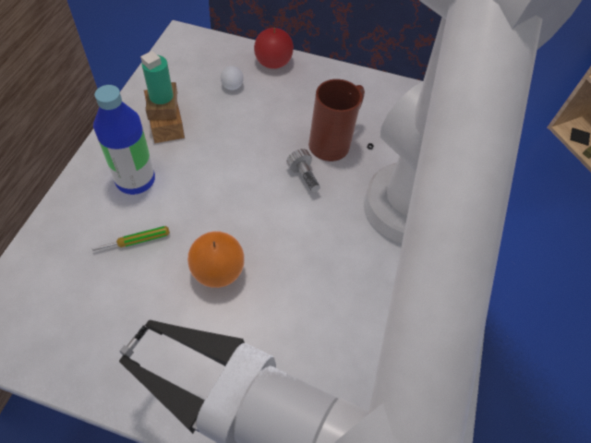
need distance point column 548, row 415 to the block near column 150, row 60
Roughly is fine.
1.28 m

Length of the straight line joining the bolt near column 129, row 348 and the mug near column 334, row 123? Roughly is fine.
0.42 m

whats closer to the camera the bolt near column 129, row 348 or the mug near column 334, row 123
The bolt

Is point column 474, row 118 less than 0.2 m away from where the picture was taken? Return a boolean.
False

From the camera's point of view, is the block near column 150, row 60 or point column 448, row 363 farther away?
The block near column 150, row 60

